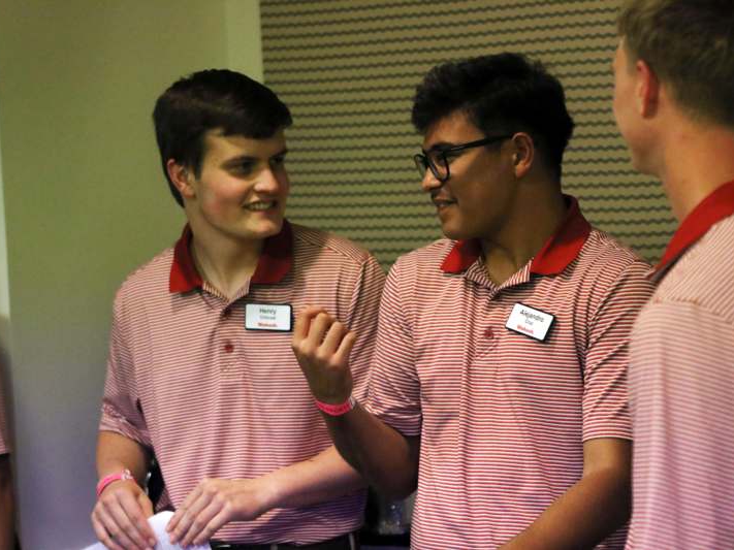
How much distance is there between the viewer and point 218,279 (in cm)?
284

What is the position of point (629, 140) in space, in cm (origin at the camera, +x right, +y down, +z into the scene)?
(42, -21, 167)

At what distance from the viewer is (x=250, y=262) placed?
2822 millimetres

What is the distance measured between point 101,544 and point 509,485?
1.13m

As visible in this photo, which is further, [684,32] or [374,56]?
[374,56]

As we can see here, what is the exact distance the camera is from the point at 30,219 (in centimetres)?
306

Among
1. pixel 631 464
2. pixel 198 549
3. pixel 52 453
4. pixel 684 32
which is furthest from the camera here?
pixel 52 453

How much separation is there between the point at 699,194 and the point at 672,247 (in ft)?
0.29

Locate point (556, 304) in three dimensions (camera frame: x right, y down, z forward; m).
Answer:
(0.40, 0.06, 2.22)

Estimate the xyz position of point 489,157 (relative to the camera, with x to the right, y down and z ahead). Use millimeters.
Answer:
(271, -260, 2324)

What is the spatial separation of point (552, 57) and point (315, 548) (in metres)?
1.64

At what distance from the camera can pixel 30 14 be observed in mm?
3057

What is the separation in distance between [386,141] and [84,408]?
130cm

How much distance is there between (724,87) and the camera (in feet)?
5.07

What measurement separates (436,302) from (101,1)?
1657 mm

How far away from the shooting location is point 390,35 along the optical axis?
3486 mm

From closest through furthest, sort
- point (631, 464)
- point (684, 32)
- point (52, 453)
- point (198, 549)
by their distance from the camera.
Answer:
point (684, 32) < point (631, 464) < point (198, 549) < point (52, 453)

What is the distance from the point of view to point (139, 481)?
9.55 feet

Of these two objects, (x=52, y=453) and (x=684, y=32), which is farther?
(x=52, y=453)

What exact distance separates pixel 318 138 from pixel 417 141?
0.36 metres

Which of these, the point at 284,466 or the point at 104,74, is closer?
the point at 284,466

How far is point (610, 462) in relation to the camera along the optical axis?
207cm

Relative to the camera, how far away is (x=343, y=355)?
2199 mm
